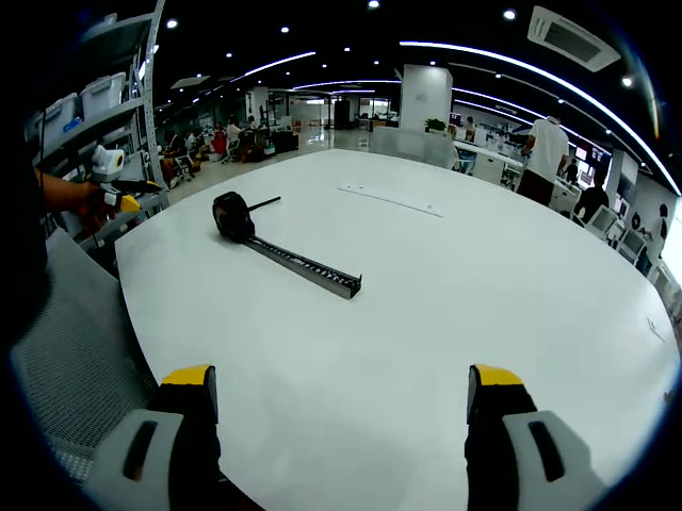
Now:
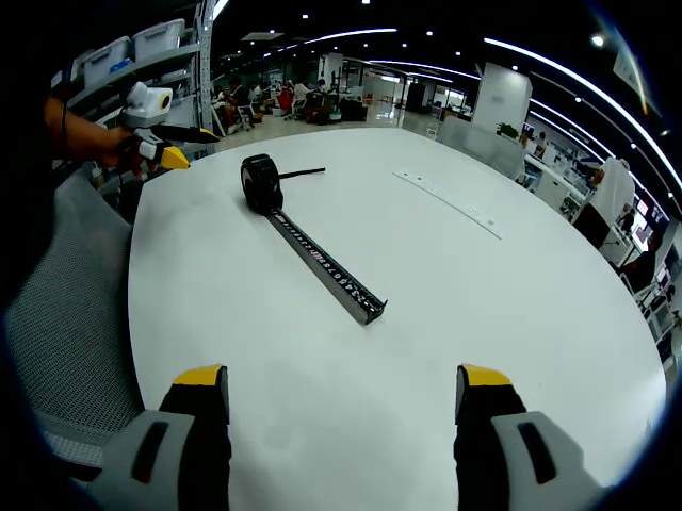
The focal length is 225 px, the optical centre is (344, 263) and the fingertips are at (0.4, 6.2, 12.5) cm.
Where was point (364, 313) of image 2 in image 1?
[347, 290]
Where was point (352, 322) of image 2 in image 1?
[338, 299]
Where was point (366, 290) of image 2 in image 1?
[343, 273]
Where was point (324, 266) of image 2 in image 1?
[305, 266]
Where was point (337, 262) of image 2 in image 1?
[314, 261]
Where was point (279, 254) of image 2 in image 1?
[263, 269]
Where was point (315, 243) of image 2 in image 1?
[292, 252]
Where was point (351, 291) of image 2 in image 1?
[332, 277]
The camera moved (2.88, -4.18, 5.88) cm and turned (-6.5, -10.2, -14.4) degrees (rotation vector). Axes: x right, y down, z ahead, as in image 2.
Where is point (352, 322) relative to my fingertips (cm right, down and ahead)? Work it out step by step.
Match in image 1: (338, 299)
Lens distortion: small
Without the rotation = (338, 299) rotated by (6.5, 10.2, 14.4) degrees = (372, 276)
Parallax in y = 276 - 322 = -46 px
Pixels from centre = 276 - 263 = 13 px
Depth = (focal length * move down - pixels from centre * move ahead) / parallax = (225 * (-4.18) - 13 * 5.88) / (-46) = (-940.5 - 76.44) / (-46) = -1016.94 / (-46) = 22.1 cm
Right of the camera: about 0.8 cm
Down from the camera: about 6.0 cm
From the fingertips = (right, down, depth) - fingertips = (0.8, 6.0, 22.1) - (0.4, 6.2, 12.5) = (0.4, -0.2, 9.6) cm
Between the fingers? no
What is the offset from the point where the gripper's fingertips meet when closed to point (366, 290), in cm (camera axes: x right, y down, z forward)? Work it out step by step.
Match in image 1: (343, 273)
Lens distortion: small
Without the rotation = (343, 273) rotated by (6.5, 10.2, 14.4) degrees = (384, 252)
Parallax in y = 252 - 290 = -38 px
Pixels from centre = 252 - 263 = -11 px
Depth = (focal length * move down - pixels from centre * move ahead) / parallax = (225 * (-4.18) - (-11) * 5.88) / (-38) = (-940.5 - (-64.68)) / (-38) = -875.82 / (-38) = 23.0 cm
Right of the camera = (x - centre x) * depth / focal length = (366 - 344) * 23.0 / 225 = 2.2 cm
Down from the camera = (y - centre y) * depth / focal length = (290 - 263) * 23.0 / 225 = 2.8 cm
From the fingertips = (right, down, depth) - fingertips = (2.2, 2.8, 23.0) - (0.4, 6.2, 12.5) = (1.8, -3.4, 10.5) cm
Between the fingers? no
